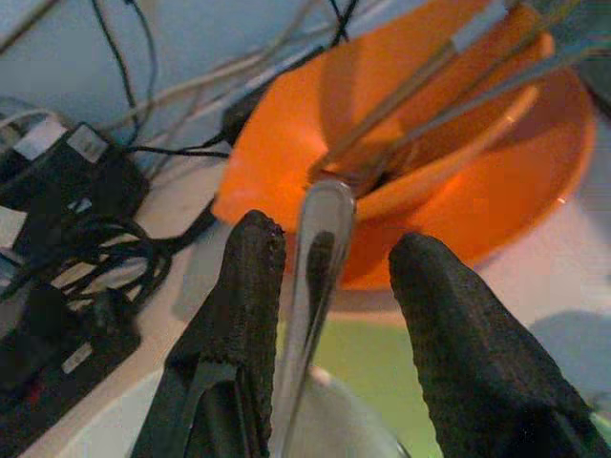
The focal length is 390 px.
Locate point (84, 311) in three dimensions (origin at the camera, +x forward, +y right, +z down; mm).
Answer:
(294, -168, 59)

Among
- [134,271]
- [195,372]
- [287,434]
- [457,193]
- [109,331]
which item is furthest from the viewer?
[134,271]

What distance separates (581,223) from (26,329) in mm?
327

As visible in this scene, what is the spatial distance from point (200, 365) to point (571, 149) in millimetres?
195

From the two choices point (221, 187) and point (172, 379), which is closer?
point (172, 379)

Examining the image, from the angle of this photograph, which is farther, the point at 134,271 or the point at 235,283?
the point at 134,271

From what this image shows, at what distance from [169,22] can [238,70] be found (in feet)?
0.25

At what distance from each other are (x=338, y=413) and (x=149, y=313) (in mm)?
246

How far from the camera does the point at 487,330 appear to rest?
6.4 centimetres

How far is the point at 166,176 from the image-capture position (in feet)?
1.51

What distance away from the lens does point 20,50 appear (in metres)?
0.40

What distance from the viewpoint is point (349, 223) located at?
112 mm

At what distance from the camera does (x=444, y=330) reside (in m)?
0.07

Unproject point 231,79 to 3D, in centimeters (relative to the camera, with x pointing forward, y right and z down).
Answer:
(40.2, -7.7, -16.1)

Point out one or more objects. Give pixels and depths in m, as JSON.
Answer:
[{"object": "metal spoon handle", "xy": [320, 239], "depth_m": 0.112}]

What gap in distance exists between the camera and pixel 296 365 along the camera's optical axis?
0.11 m

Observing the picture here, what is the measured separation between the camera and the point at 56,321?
26.9 cm

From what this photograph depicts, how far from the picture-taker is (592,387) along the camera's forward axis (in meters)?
0.14
